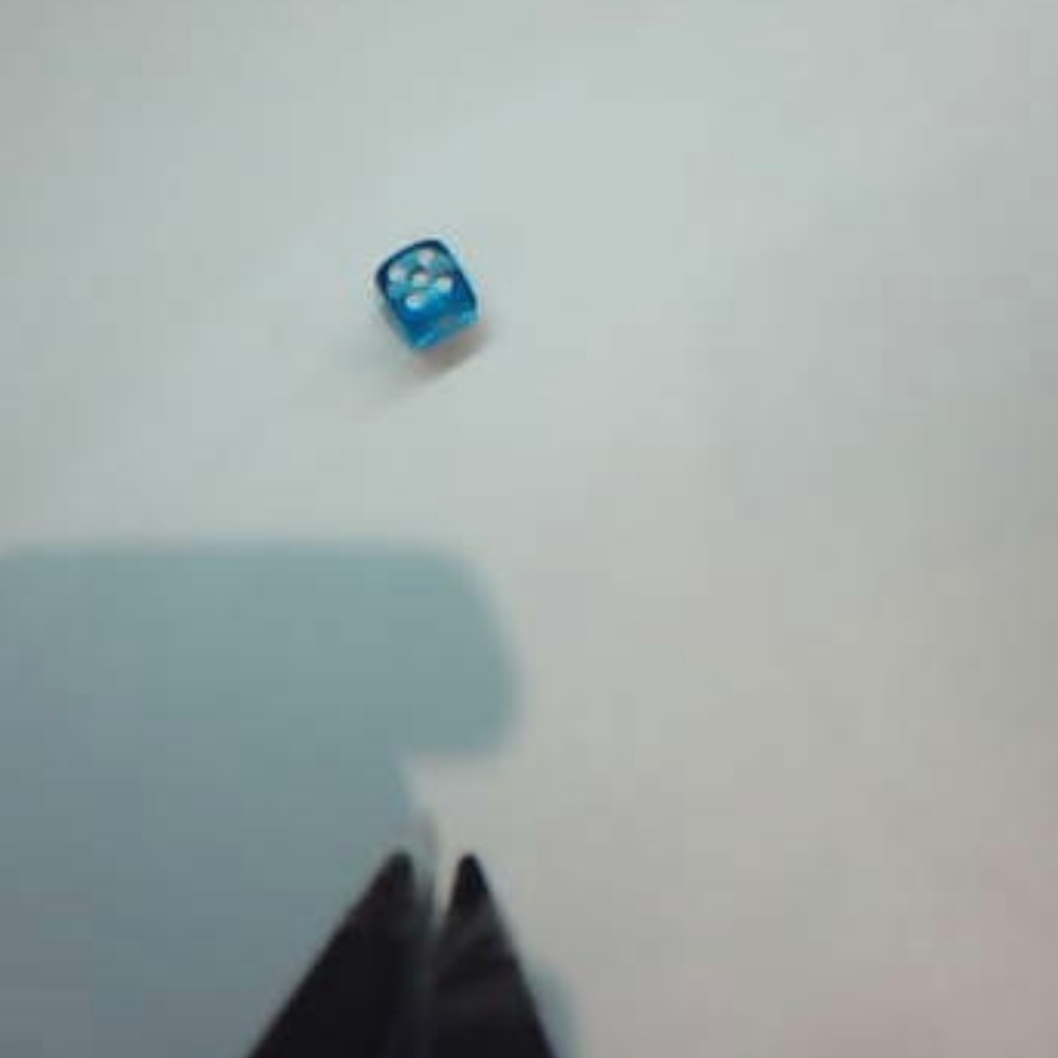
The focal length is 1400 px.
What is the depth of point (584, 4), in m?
0.226
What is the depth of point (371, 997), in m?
0.081
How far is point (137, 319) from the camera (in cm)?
21.2
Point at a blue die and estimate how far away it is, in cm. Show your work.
Position in the image: (424, 285)
Opposite edges: (405, 248), (449, 336)
Size in the image = √((449 - 405)² + (336 - 248)²) = 98 px
Physical size ≈ 1.4 cm
Depth = focal length × physical size / size in the image = 1400 × 1.4 / 98 = 20.0 cm
